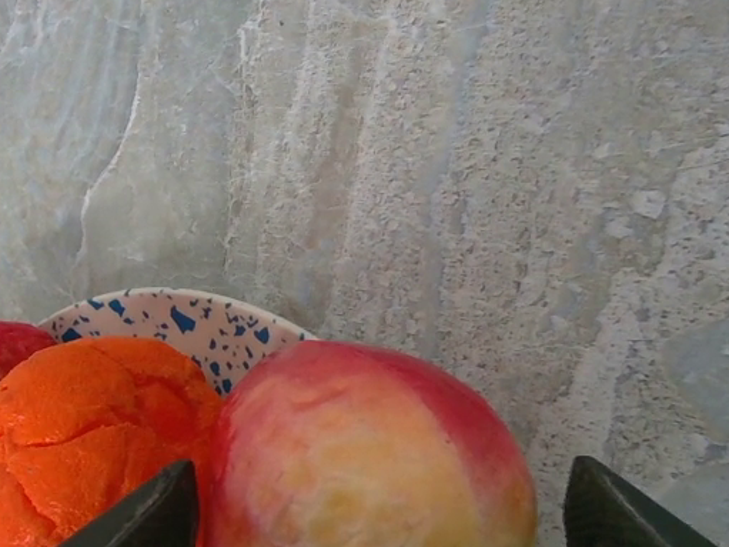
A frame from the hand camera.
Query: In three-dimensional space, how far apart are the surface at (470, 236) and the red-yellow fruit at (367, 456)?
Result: 75 millimeters
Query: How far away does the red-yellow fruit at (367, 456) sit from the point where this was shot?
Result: 67 millimeters
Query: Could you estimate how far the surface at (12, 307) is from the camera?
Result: 209 millimeters
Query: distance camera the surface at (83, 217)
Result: 198 millimeters
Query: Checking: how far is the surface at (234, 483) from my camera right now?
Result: 74 millimeters
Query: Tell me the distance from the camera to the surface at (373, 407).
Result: 72 millimeters
